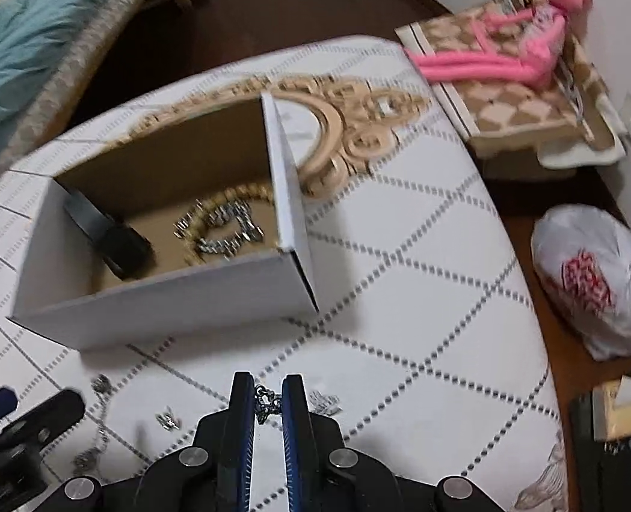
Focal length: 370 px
### What's the as-the-crow-flies distance from point (x=237, y=165) to point (x=237, y=235), in cm?
5.3 centimetres

### What's the as-the-crow-flies distance from point (x=487, y=384) to point (x=556, y=364), in cm?
53.3 centimetres

### What's the as-the-crow-flies distance from point (x=105, y=102) to point (x=292, y=274), in cm?
161.2 centimetres

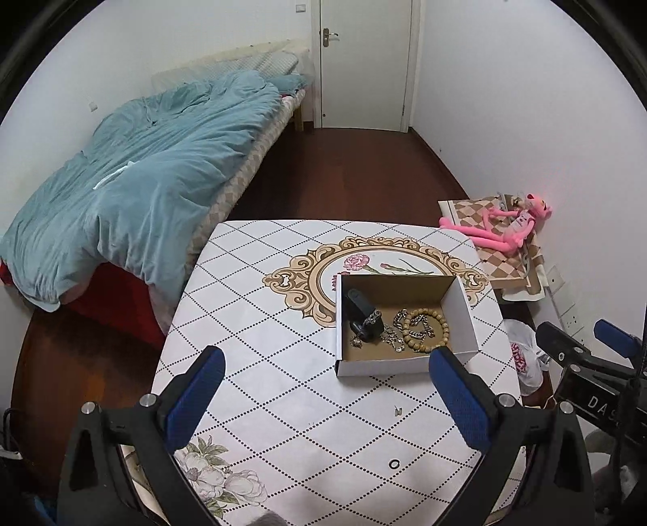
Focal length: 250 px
### What's the as-the-crow-flies distance from point (x=398, y=356) to point (x=386, y=96), in cm?
239.0 centimetres

### What's the as-the-crow-flies distance from point (x=297, y=393) to point (x=391, y=69), in cm?
248.0 centimetres

### What's the as-the-crow-flies distance from point (x=201, y=425) to point (x=149, y=134), in cm?
129.0 centimetres

